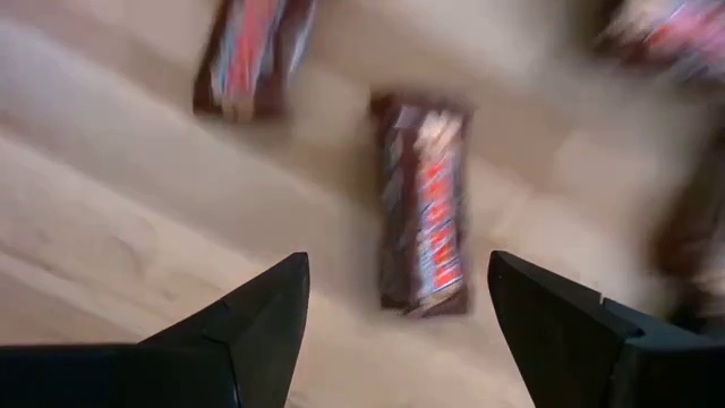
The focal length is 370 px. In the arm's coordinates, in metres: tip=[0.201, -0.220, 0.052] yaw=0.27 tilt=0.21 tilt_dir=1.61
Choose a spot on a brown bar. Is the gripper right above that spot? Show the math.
Brown bar: at (421, 221)
Where the gripper would land: (389, 231)
Offset right in the picture ≈ 0.012 m
Offset up in the picture ≈ 0.006 m
Picture right, in the arm's axes = (cos(yaw), sin(yaw)) = (cos(0.27), sin(0.27)) = (0.964, 0.267)
Picture up, in the arm's axes = (-sin(yaw), cos(yaw)) = (-0.267, 0.964)
Move = offset right × picture right + offset up × picture up = 0.012 × (0.964, 0.267) + 0.006 × (-0.267, 0.964) = (0.010, 0.009) m
Goal = tip + move = (0.201, -0.220) + (0.010, 0.009) = (0.211, -0.211) m
Distance to move = √(0.010² + 0.009²) = 0.013 m
Lined up (within 0.02 m)? 0.013 < 0.02, so yes
